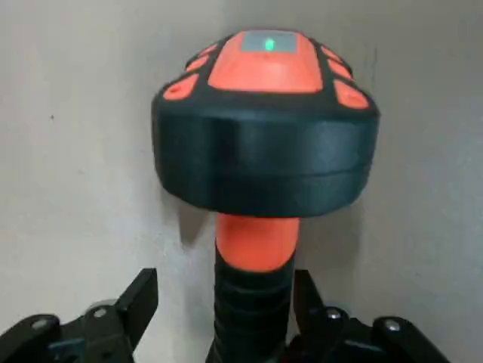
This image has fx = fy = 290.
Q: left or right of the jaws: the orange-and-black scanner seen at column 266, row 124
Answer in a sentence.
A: To grasp the orange-and-black scanner seen at column 266, row 124, the jaws have to slide right.
